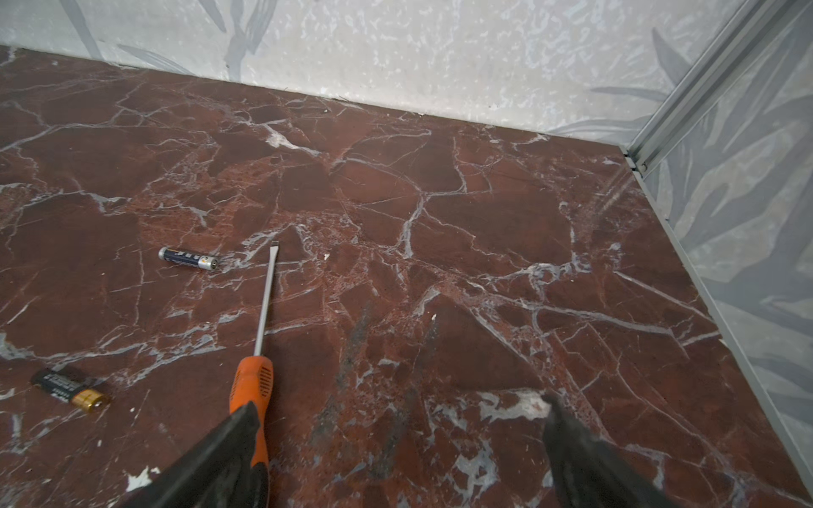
Left or right: which way must the jaws travel to line up with the screwdriver?
The answer is left.
Does the end effector need a leftward or rightward shift to align with the battery at (x=179, y=256)?
Easy: left.
From the tips of the fingers, how far forward along the approach axis is the battery at (x=179, y=256)?
Still 14.0 cm.
